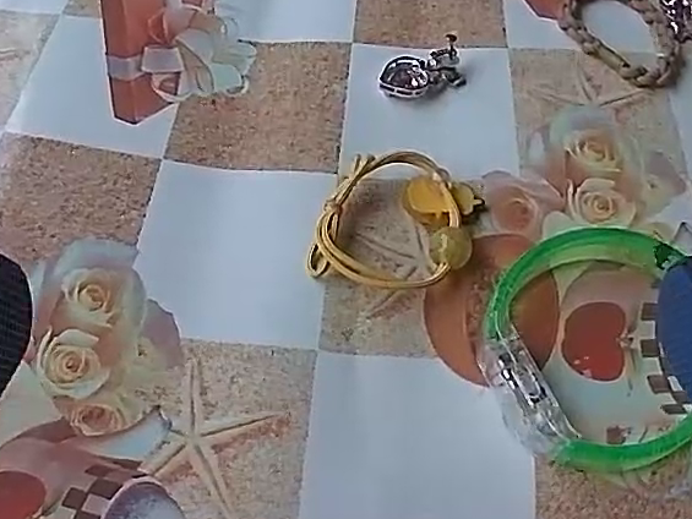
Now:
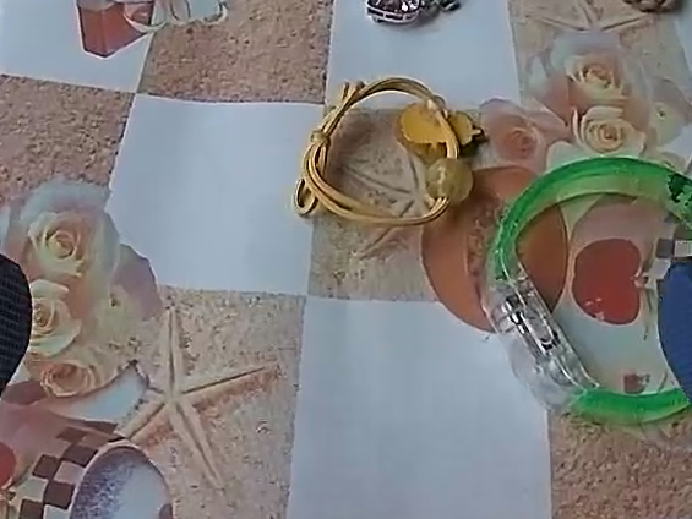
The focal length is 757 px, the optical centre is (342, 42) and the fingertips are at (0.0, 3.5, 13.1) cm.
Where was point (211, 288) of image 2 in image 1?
[229, 341]
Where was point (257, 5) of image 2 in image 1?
[277, 79]
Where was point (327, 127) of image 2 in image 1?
[339, 196]
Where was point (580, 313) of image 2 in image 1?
[568, 371]
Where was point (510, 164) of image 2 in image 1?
[508, 233]
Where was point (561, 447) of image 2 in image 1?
[546, 492]
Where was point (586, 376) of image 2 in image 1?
[570, 428]
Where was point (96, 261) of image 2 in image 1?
[124, 315]
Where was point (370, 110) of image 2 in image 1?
[380, 181]
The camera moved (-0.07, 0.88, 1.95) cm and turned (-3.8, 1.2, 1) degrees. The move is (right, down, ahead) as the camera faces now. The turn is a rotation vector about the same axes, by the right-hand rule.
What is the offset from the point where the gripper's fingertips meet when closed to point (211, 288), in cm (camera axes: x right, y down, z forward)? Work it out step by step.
Same point in image 1: (229, 341)
Lens distortion: too large to triangulate
Depth ~ 19.8 cm
Right of the camera ~ -3.6 cm
Down from the camera ~ 6.7 cm
From the fingertips = (right, down, depth) - fingertips = (-3.6, 6.7, 19.8) - (0.0, 3.5, 13.1) = (-3.6, 3.2, 6.7) cm
Would the fingertips close on that exact spot? no
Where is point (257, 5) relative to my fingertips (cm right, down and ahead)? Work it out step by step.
Same point in image 1: (277, 79)
Lens distortion: small
Corrected for the turn = (277, 79) rotated by (3.8, -1.2, -1) degrees = (261, 30)
Parallax in y = 30 - 5 = 25 px
Pixels from centre = 30 - 42 = -12 px
Depth = (focal length * move down - pixels from centre * move ahead) / parallax = (757 * 0.88 - (-12) * 1.95) / 25 = (666.16 - (-23.4)) / 25 = 689.56 / 25 = 27.6 cm
Right of the camera = (x - centre x) * depth / focal length = (257 - 342) * 27.6 / 757 = -3.1 cm
Down from the camera = (y - centre y) * depth / focal length = (5 - 42) * 27.6 / 757 = -1.3 cm
From the fingertips = (right, down, depth) - fingertips = (-3.1, -1.3, 27.6) - (0.0, 3.5, 13.1) = (-3.1, -4.8, 14.5) cm
Would the fingertips close on that exact spot? no
